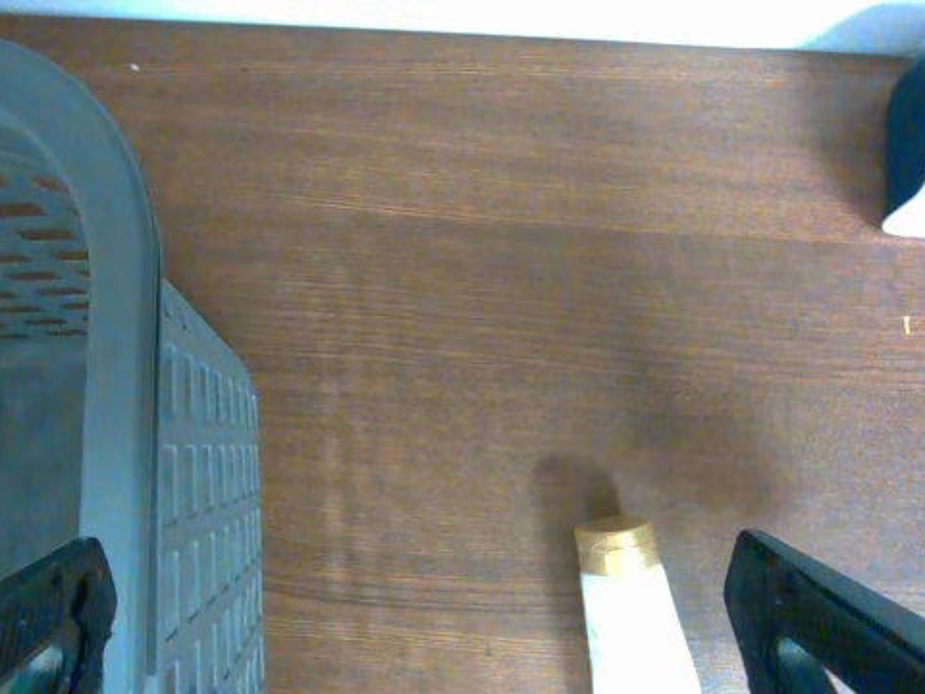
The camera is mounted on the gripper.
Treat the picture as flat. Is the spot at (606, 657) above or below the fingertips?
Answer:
Below
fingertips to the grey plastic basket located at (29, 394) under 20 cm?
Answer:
No
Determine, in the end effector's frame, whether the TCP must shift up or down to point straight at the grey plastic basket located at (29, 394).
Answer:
Down
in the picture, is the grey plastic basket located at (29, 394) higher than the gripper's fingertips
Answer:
Yes
